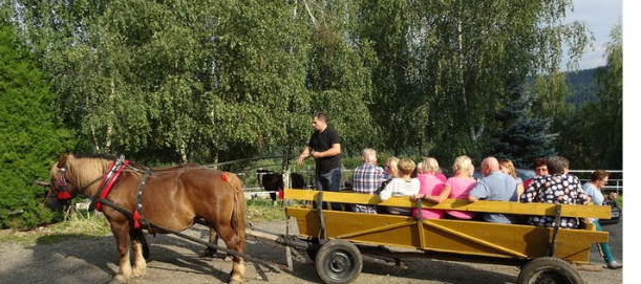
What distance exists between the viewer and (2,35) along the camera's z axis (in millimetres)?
8449

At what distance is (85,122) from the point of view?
978cm

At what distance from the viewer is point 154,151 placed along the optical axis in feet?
43.4

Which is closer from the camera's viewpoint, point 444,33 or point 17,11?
point 17,11

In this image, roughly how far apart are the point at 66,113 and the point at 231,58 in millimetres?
3754

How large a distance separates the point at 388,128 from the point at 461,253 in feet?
39.7

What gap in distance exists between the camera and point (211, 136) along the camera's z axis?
11.2m

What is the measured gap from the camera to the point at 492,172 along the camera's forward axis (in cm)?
508

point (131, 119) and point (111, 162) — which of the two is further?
point (131, 119)

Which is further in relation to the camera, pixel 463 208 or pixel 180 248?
pixel 180 248

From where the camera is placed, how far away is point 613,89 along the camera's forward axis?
77.2 feet

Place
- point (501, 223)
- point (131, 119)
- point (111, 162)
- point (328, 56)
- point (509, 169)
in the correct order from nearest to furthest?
point (501, 223), point (111, 162), point (509, 169), point (131, 119), point (328, 56)

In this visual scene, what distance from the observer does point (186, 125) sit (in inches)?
429

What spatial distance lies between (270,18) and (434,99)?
7067 millimetres

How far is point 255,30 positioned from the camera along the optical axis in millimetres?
11202

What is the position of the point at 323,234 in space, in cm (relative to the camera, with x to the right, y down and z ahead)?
(3, 102, 536)

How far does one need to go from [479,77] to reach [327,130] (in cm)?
1095

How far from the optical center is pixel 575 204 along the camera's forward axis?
14.9 ft

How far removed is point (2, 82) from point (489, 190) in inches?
321

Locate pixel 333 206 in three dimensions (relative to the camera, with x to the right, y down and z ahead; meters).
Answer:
(0.15, 0.80, 5.97)

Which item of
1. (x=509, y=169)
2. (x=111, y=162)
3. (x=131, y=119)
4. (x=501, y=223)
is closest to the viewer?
(x=501, y=223)

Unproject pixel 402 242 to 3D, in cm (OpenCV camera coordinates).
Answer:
(85, 105, 509)

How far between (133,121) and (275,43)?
12.4ft
